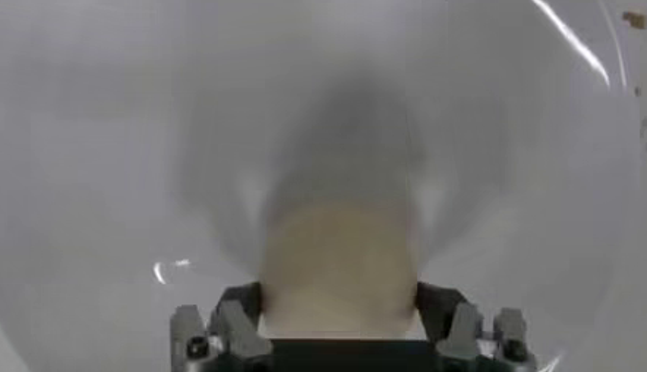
Which is farther out, point (515,355) or point (230,277)? Tell me briefly. Probably point (230,277).
Find the distance between point (568,265) and the camera. Answer in a sentence. It's roughly 253 millimetres from the lens.
Report the depth value at point (202,255). Answer in a sentence. I'd estimate 233 millimetres.
